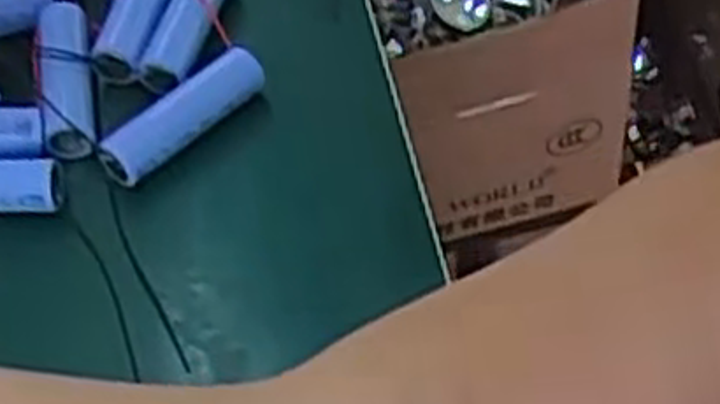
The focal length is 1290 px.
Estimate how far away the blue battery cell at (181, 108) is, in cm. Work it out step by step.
Edges: (110, 171), (259, 62)
Real span ≈ 6.5 cm
Span in the image = √((259 - 110)² + (171 - 62)²) = 185 px
Depth = focal length · real span / span in the image = 1290 · 6.5 / 185 = 45.3 cm
